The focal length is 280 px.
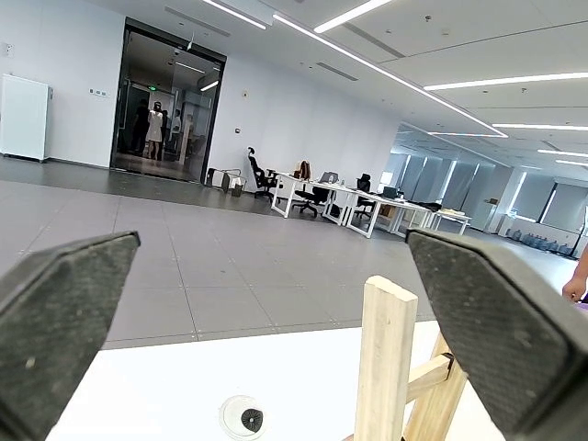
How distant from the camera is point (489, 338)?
62 millimetres

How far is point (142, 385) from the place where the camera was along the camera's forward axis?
34.6 centimetres

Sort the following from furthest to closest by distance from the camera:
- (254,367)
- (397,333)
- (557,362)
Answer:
1. (254,367)
2. (397,333)
3. (557,362)

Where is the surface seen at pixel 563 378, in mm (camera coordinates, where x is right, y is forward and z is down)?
(47, 47, 25)

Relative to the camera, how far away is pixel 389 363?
0.575ft

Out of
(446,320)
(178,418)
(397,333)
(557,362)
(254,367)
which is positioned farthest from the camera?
(254,367)

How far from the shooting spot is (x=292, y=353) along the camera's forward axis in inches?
18.86

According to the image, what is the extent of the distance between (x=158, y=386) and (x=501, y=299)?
40.2 centimetres

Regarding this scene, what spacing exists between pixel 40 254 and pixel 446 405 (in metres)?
0.353

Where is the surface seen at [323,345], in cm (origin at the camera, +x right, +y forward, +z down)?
(6.2, 52.0, 21.4)

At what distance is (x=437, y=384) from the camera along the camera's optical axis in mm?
277

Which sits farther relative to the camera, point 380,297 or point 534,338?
point 380,297

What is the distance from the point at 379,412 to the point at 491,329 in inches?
6.20

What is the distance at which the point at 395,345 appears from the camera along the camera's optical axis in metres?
0.172

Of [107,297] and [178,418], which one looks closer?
[107,297]

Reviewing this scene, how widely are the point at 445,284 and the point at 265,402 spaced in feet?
1.212

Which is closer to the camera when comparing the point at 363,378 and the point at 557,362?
the point at 557,362

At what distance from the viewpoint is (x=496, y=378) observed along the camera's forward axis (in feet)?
0.197

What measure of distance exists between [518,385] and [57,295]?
9.8 cm

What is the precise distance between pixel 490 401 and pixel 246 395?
0.374 metres

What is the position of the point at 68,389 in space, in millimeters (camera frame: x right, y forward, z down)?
(-52, 65, 37)

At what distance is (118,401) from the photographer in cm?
31.8

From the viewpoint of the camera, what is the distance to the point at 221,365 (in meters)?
0.411
